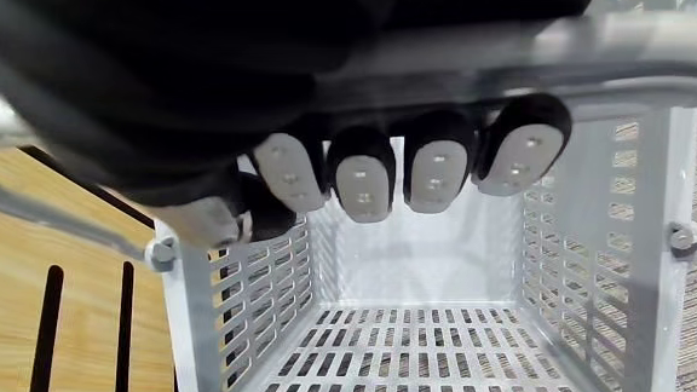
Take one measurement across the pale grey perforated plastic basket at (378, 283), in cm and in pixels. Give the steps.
Actual size ≈ 26.5 cm
Opposite edges: (165, 280), (682, 288)
Size in the image = sqrt((682 - 165)^2 + (288 - 280)^2) = 517 px
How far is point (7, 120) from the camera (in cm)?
7.4
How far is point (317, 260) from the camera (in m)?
0.401
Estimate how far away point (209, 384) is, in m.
0.224
